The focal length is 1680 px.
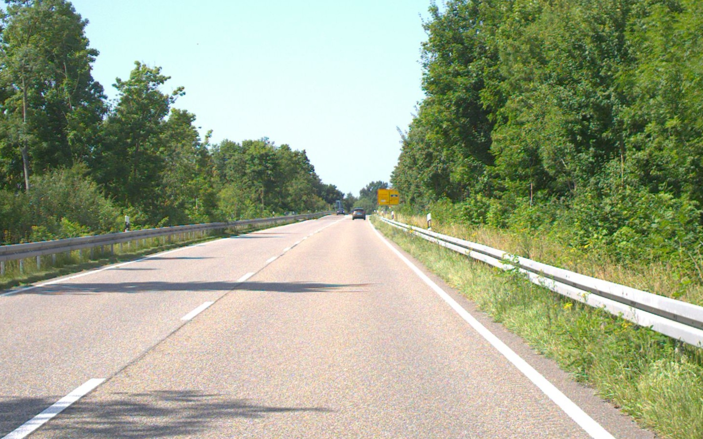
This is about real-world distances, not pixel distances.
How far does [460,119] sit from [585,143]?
29.2 metres

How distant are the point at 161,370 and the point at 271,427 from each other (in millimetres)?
4192

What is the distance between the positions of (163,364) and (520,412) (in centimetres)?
478

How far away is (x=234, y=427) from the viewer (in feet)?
37.8

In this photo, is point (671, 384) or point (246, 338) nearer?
point (671, 384)

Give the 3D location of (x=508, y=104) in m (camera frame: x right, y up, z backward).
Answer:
(6.55, 4.78, -70.07)

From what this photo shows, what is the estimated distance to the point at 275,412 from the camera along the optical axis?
12292 mm

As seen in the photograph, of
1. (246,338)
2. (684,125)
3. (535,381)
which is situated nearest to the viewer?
(535,381)

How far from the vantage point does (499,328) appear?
68.3 feet

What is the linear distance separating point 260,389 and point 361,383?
3.19ft

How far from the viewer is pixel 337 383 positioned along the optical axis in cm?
1441

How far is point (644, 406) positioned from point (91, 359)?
6536mm

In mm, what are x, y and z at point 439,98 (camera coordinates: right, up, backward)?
(4191, 5705, -79941)

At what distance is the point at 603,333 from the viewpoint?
15.5m

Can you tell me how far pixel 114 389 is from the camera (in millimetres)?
13787

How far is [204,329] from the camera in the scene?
20.6m

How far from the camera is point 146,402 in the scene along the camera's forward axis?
42.8ft

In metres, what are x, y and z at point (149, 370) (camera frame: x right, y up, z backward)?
(-1.87, -1.39, -15.55)

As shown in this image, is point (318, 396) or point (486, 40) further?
point (486, 40)

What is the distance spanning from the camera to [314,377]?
49.0 ft

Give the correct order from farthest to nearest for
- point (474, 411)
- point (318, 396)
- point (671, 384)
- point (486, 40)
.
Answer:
point (486, 40), point (318, 396), point (474, 411), point (671, 384)

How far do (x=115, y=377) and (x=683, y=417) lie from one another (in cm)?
588

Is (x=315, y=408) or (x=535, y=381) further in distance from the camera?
(x=535, y=381)
